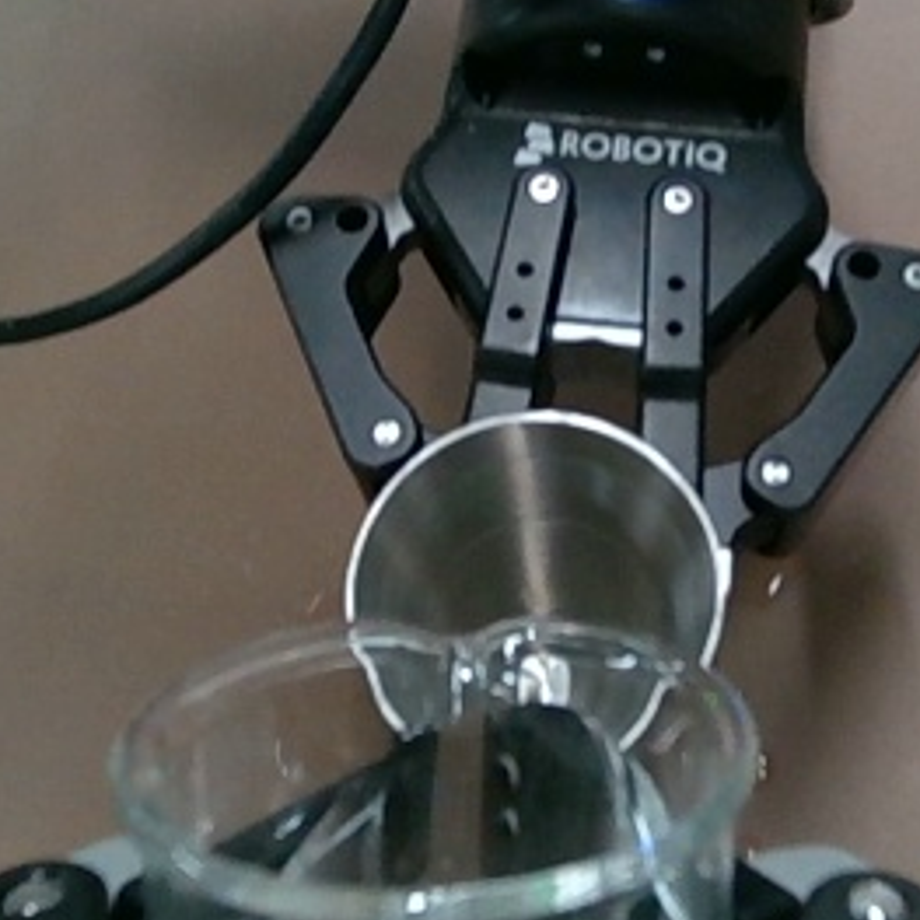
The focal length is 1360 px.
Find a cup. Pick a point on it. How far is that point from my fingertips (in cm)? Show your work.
Where the fingertips would meet: pixel (497, 775), depth: about 16.4 cm
Cup: pixel (449, 904), depth: about 10.3 cm
Forward = object depth - fingertip depth = 10.3 - 16.4 = -6.1 cm
Right of the fingertips: about 0.0 cm
Down from the fingertips: about -1.2 cm
Distance = sqrt(forward^2 + right^2 + down^2) = sqrt((-6.1)^2 + 0.0^2 + (-1.2)^2) = 6.2 cm
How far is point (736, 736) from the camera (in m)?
0.122
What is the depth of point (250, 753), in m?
0.130
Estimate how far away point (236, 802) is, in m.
0.127
